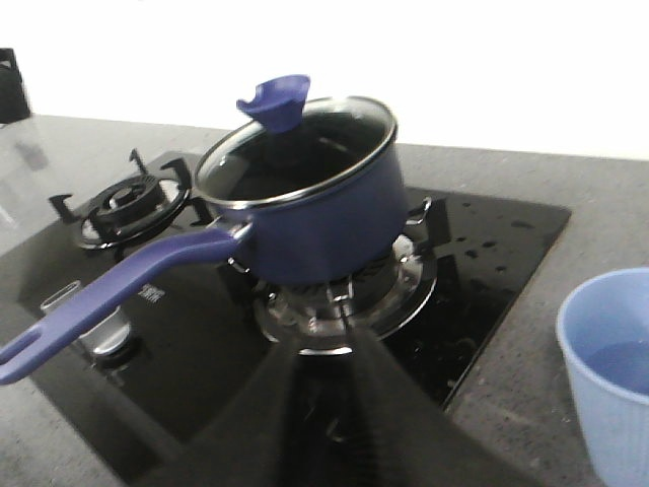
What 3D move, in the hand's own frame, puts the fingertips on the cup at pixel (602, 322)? The fingertips will meet the cup at pixel (602, 322) after a gripper-frame move of 14.7 centimetres right, 6.7 centimetres down and 13.2 centimetres forward.
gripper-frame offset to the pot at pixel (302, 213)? In the end effector's own frame, reaching the pot at pixel (302, 213) takes a move of 1.5 centimetres left, 3.6 centimetres down and 22.4 centimetres forward.
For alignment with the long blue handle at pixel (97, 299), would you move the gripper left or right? The answer is left.
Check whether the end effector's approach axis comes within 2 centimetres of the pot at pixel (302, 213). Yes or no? no
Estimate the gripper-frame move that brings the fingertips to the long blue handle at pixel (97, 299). It's 13.0 centimetres left, 6.5 centimetres down and 15.8 centimetres forward.
